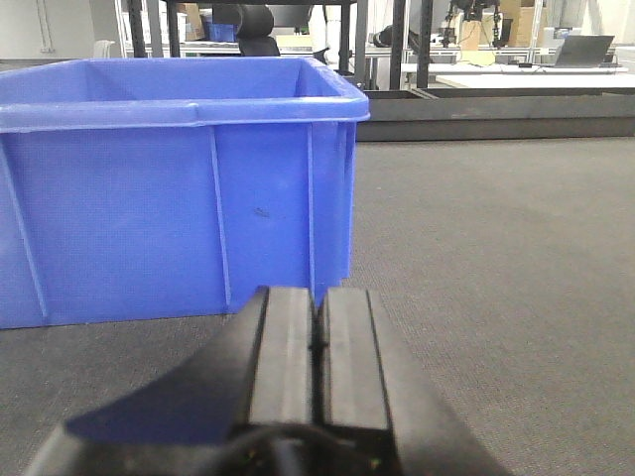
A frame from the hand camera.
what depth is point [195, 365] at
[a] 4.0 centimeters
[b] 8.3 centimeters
[b]
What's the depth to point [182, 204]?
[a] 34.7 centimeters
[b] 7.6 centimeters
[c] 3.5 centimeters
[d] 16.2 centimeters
[a]
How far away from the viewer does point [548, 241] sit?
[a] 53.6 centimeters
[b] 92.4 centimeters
[a]
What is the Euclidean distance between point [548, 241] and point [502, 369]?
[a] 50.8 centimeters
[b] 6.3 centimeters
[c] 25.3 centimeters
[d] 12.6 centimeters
[c]
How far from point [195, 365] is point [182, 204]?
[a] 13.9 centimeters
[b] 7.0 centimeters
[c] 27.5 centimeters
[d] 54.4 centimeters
[c]
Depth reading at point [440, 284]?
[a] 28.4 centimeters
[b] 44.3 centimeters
[b]
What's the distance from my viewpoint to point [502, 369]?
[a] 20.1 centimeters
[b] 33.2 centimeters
[b]
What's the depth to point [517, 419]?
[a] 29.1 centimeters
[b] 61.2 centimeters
[a]
